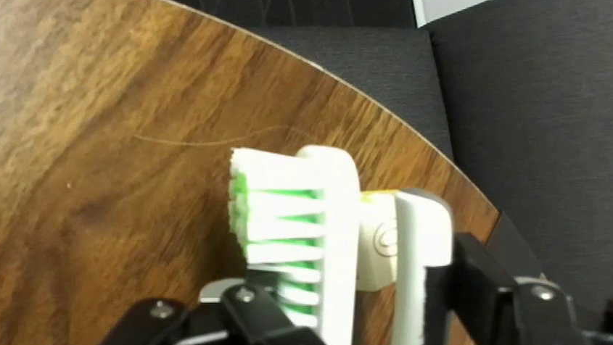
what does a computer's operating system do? it manages the hardware and lets other programs run on the computer.
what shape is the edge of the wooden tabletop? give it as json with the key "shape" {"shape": "curved"}
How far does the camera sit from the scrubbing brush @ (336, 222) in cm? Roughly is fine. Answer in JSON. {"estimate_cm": 16}
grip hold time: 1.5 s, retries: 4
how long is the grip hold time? 1.5 s
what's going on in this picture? a brush with white and green bristles is seen up close above a wooden table, with black gripper parts at the bottom and a dark grey seat behind.
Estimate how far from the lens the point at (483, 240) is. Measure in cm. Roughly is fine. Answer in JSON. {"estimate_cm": 28}
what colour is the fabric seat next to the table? dark grey
